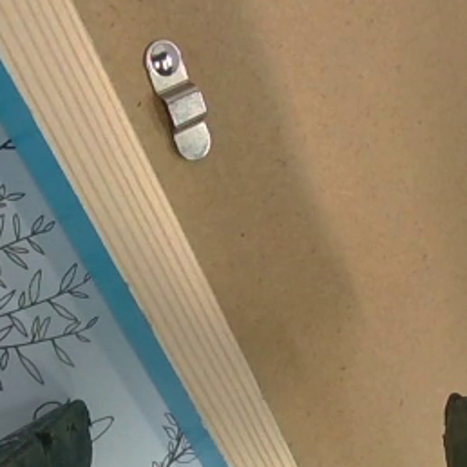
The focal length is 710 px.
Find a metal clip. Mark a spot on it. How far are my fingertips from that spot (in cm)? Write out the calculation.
Where the fingertips would meet: at (261, 419), depth ≈ 14.9 cm
Metal clip: at (178, 93), depth ≈ 13.4 cm
Ahead = object depth - fingertip depth = 13.4 - 14.9 = -1.5 cm
Right of the fingertips ≈ -1.6 cm
Down from the fingertips ≈ -6.4 cm
Distance = √(ahead² + right² + down²) = √((-1.5)² + (-1.6)² + (-6.4)²) = 6.8 cm
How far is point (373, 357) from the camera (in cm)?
18.7
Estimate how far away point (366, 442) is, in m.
0.195
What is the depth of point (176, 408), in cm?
16.0
